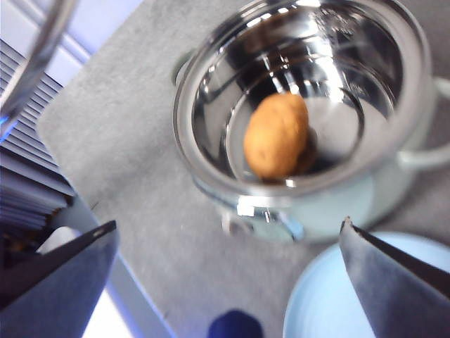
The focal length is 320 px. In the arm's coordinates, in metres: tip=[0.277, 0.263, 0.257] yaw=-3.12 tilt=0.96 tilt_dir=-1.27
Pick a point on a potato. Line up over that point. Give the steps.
Potato: at (276, 136)
Where the gripper would land: (312, 304)
Error right in the picture ≈ -0.003 m
Error up in the picture ≈ 0.140 m
Picture right, in the arm's axes = (cos(yaw), sin(yaw)) = (cos(-3.12), sin(-3.12)) = (-1.000, -0.022)
Picture up, in the arm's axes = (-sin(yaw), cos(yaw)) = (0.022, -1.000)
Move = error right * picture right + error up * picture up = -0.003 * (-1.000, -0.022) + 0.140 * (0.022, -1.000) = (0.006, -0.140) m
New position = tip + move = (0.277, 0.263) + (0.006, -0.140) = (0.283, 0.123) m
Distance to move = sqrt(0.006^2 + (-0.140)^2) = 0.140 m
Lined up before the move (within 0.02 m)? 0.140 >= 0.02, so no
